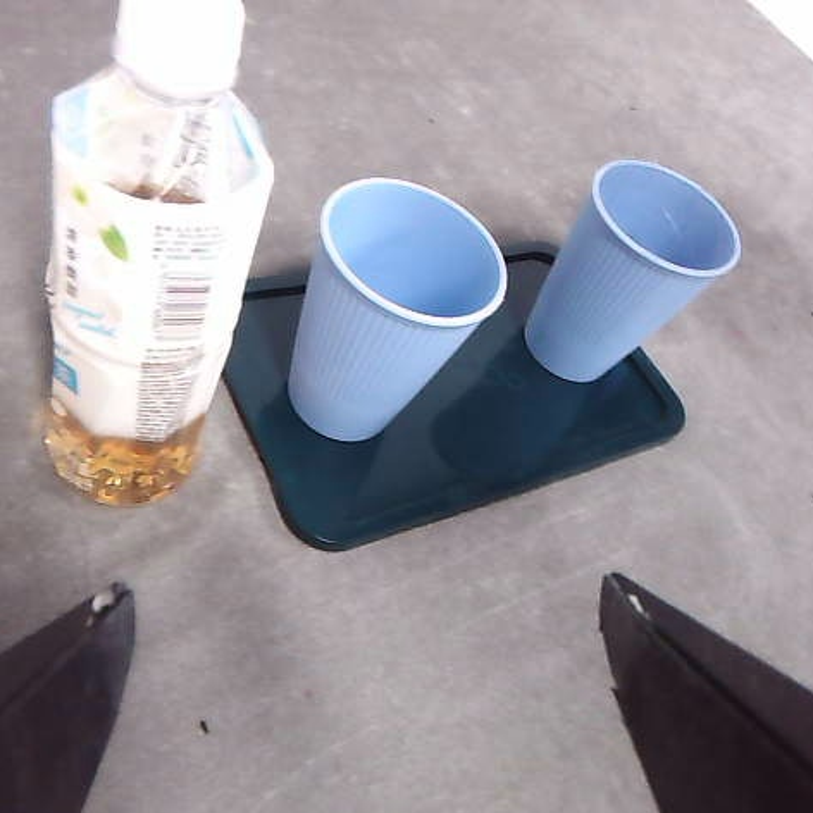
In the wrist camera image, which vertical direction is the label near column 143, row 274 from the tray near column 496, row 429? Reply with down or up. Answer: Up.
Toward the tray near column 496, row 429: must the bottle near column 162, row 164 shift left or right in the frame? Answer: Right.
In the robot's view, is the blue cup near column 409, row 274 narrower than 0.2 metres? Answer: Yes.
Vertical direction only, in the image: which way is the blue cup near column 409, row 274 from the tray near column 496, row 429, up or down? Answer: Up.
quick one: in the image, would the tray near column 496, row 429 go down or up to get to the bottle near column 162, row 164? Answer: Up.
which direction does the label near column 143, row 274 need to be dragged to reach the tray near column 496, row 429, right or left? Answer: Right.
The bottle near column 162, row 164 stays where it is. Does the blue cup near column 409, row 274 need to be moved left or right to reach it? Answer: Left.
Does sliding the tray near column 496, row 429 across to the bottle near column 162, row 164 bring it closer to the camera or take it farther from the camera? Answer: Closer.
